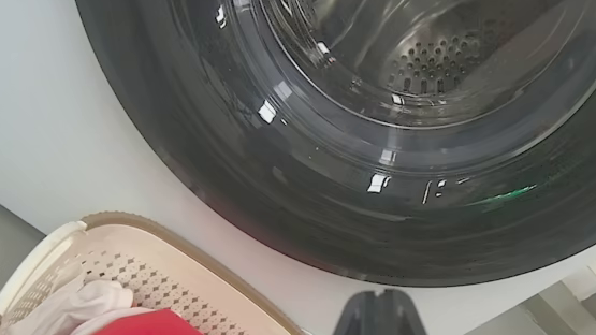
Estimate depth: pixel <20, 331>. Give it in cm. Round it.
48 centimetres
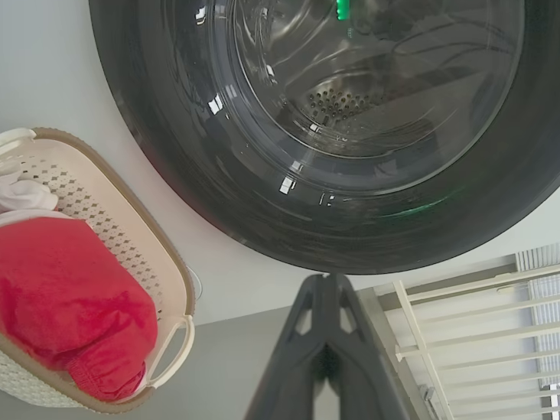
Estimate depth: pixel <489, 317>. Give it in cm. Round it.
182 centimetres
